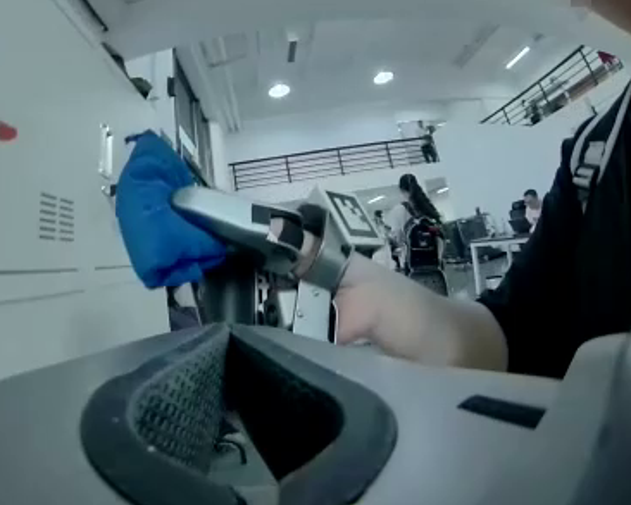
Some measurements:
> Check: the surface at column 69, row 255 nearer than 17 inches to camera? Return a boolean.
true
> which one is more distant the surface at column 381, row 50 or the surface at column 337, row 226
the surface at column 381, row 50
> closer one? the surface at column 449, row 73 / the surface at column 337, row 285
the surface at column 337, row 285
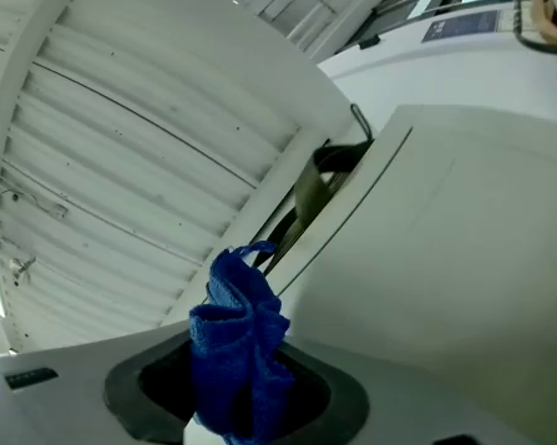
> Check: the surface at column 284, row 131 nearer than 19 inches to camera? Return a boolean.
false
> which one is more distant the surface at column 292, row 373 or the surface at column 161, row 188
the surface at column 161, row 188
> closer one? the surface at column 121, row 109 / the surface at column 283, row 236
the surface at column 283, row 236
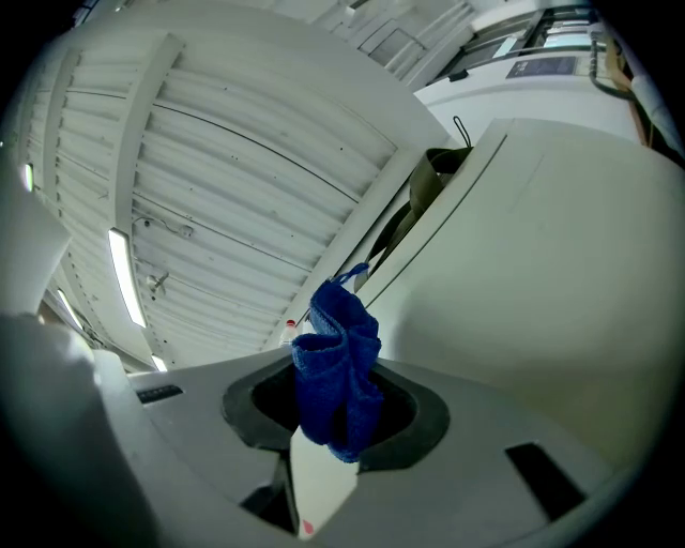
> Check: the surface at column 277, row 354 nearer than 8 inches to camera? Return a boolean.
true
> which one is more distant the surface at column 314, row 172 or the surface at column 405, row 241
the surface at column 314, row 172
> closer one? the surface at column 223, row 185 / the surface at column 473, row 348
the surface at column 473, row 348
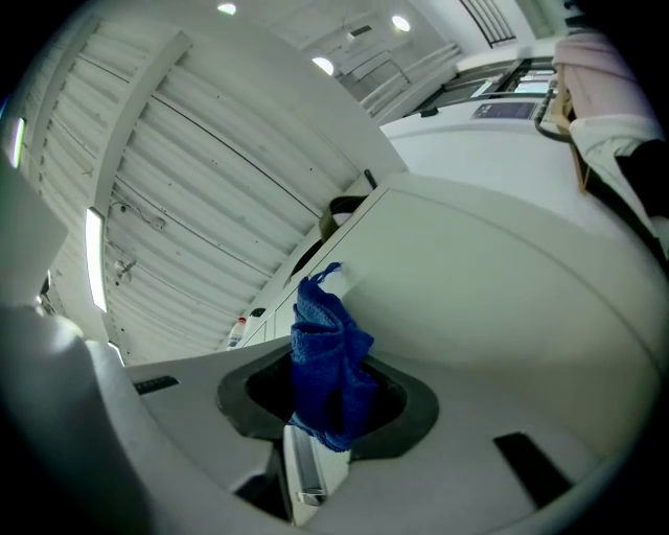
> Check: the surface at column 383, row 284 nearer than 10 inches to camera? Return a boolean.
true
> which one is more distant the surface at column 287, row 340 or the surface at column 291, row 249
the surface at column 291, row 249
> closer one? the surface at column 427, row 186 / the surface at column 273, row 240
the surface at column 427, row 186
